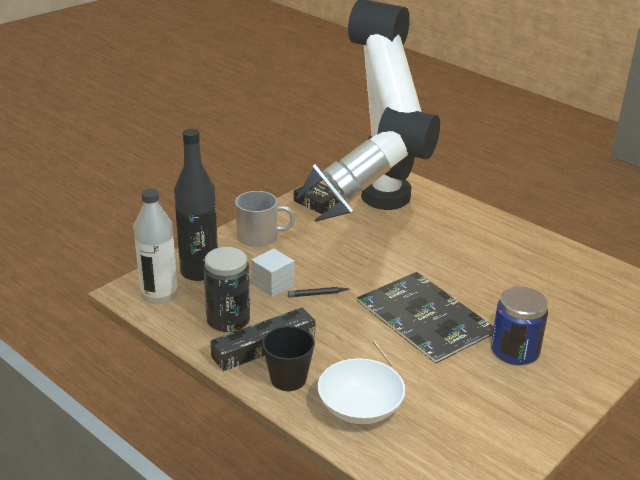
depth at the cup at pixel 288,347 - 1.52 meters
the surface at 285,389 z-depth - 1.49 meters
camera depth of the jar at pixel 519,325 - 1.51 meters
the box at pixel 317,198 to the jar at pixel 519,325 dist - 0.62 meters
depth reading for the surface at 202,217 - 1.68 meters
